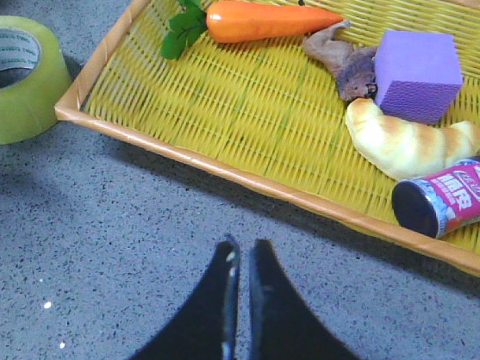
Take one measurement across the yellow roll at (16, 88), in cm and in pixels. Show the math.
Real size ≈ 11.5 cm
Opposite edges: (13, 142), (21, 17)
Size in the image = √((21 - 13)² + (142 - 17)²) = 125 px
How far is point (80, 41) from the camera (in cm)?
44.5
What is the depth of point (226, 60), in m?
0.431
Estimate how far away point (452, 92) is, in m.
0.359
